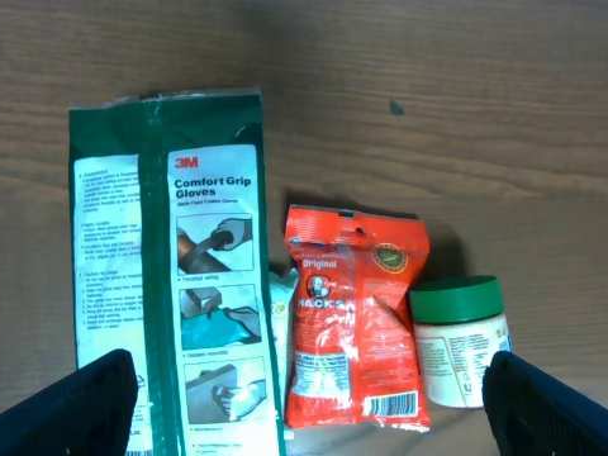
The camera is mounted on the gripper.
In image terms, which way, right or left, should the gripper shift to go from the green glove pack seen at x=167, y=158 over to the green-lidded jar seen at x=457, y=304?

right

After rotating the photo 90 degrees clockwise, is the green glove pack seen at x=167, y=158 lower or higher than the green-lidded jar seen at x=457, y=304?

higher

